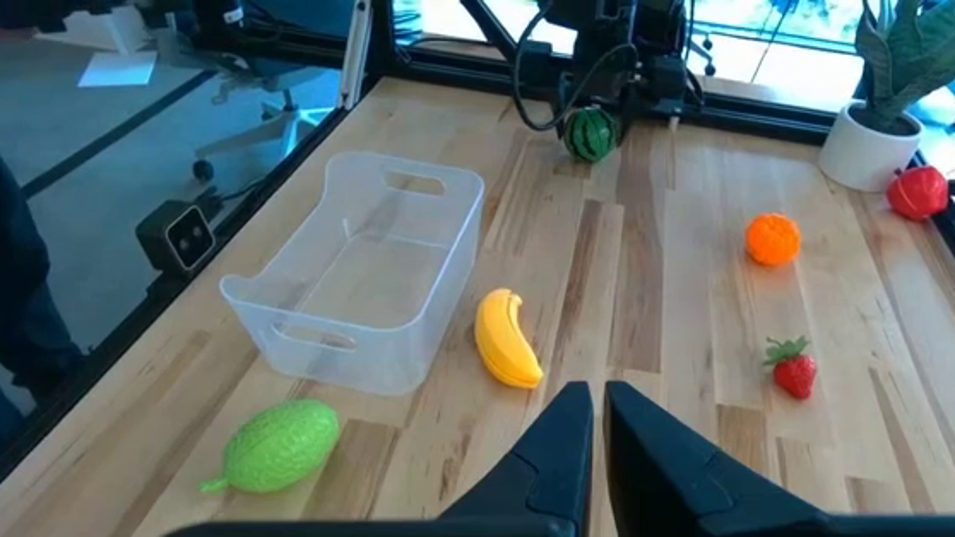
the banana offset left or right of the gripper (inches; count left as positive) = 1.5
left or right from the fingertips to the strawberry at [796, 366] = right
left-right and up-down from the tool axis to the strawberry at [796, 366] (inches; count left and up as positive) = -7.4, -5.5
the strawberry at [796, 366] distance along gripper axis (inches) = 11.7
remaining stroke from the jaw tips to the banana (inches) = 11.1
